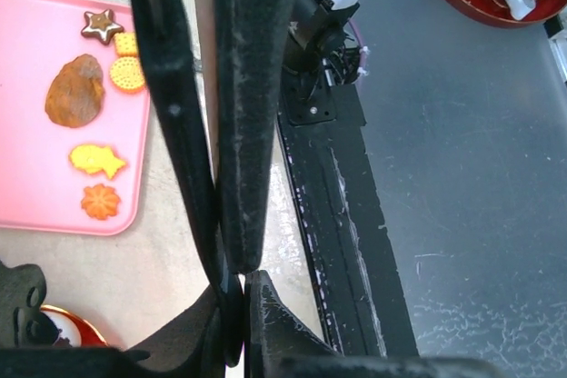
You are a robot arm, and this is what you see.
Input: What's the sideways correction so the jaws line up with the pink tray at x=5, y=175? (in cm) Number only. Positive means right.
Output: -29.2
Input: fingertips to the pink tray, forward component along the tool axis only? (in cm) Number only.
Output: 25.4
